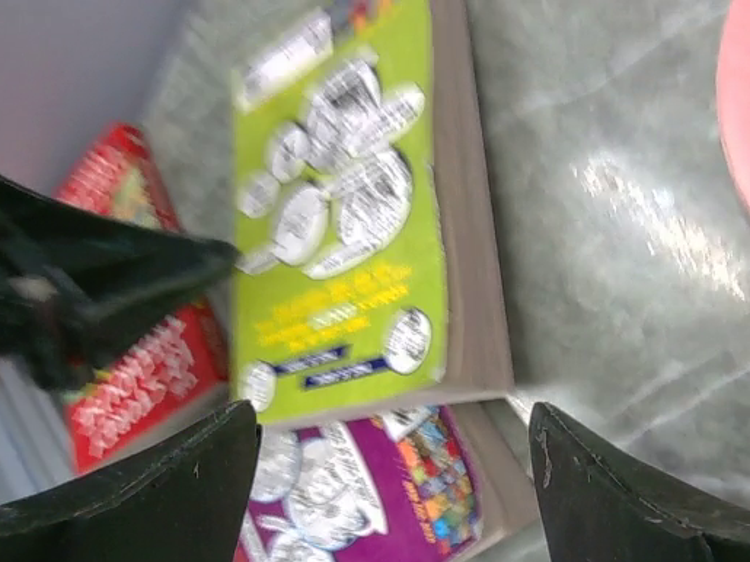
Operator: Would panning the wrist camera slightly left bring the red cover at 178,364 nearer the image centre?
Robot: yes
Operator: As a diptych made by cutting this image in two, which panel omits the part of the red cover at 178,364, left or right?
Robot: right
